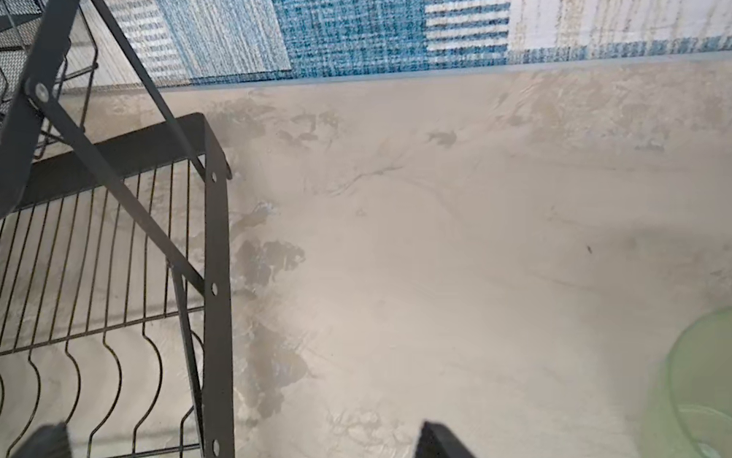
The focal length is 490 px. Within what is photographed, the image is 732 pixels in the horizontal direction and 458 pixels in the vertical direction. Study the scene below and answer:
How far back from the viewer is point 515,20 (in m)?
0.462

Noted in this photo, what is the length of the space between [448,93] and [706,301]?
22.2cm

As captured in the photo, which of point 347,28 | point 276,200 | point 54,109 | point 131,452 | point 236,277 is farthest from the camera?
point 347,28

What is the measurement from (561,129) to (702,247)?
0.374ft

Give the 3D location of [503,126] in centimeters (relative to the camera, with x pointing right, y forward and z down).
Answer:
(10.5, 43.7, -8.1)

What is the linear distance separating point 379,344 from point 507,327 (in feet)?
0.267

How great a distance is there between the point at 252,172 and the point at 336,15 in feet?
0.538

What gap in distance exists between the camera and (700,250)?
1.217 ft

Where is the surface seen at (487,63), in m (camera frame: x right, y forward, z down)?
(0.109, 0.501, -0.149)

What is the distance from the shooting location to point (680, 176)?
0.396m

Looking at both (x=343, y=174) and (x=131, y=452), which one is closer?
(x=131, y=452)

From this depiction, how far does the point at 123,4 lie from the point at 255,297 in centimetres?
33.9

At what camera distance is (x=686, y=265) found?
14.44 inches

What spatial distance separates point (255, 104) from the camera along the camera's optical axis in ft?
1.631

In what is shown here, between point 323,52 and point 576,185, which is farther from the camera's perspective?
point 323,52

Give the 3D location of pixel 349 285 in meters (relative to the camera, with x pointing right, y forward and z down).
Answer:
(-0.017, 0.385, 0.039)

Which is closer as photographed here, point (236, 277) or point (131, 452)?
point (131, 452)

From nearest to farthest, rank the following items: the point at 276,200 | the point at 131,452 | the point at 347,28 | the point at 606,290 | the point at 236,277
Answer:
1. the point at 131,452
2. the point at 606,290
3. the point at 236,277
4. the point at 276,200
5. the point at 347,28

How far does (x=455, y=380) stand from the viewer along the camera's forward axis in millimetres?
346

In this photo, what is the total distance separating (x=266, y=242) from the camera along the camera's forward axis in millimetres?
413

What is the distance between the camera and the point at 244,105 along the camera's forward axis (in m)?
0.500

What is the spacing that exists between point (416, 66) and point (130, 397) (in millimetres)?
385

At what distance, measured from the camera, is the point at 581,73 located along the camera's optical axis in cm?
45.2
